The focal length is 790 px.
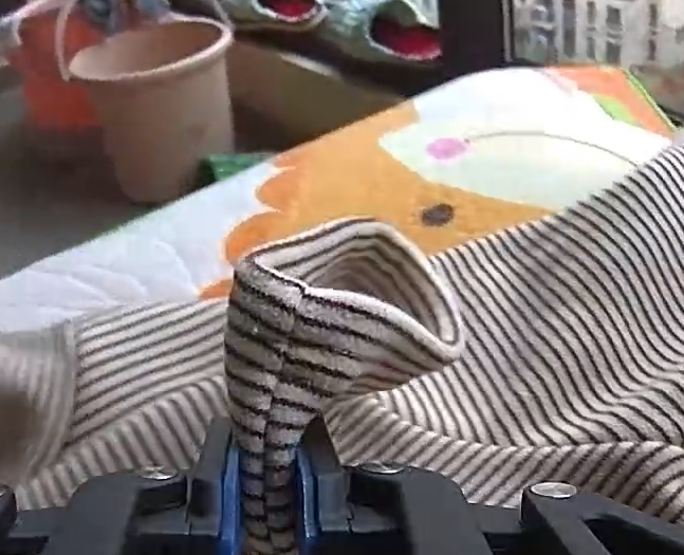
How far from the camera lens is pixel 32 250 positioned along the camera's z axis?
1319mm

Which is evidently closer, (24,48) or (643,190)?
(643,190)

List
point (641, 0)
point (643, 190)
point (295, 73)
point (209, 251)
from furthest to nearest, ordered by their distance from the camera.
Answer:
point (295, 73) > point (641, 0) > point (209, 251) > point (643, 190)

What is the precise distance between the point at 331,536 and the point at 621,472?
8.0cm

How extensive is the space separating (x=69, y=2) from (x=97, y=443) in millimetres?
1301

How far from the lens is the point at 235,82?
1455mm

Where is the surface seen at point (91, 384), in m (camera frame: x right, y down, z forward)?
(-0.056, 0.024, 0.170)

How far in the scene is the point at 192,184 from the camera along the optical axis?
53.04 inches

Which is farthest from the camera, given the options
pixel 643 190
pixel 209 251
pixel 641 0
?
pixel 641 0

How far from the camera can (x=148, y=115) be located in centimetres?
124.1

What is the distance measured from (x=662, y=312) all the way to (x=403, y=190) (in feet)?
0.37

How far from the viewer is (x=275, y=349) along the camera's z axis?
0.12m

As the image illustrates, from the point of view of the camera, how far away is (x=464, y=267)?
0.721 feet

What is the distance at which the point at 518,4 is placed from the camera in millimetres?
1044

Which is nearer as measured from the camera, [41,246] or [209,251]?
[209,251]

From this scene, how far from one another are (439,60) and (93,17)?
0.63 m

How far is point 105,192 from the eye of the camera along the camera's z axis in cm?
143.6

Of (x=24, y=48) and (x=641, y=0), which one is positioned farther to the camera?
(x=24, y=48)

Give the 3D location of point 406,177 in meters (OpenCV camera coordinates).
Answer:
(0.024, -0.036, 0.287)

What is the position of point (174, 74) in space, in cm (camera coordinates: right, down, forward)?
(-26.3, -32.4, 121.3)

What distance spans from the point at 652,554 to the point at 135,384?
0.12 metres

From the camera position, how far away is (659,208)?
210 mm

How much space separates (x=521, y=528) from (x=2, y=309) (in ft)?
0.67
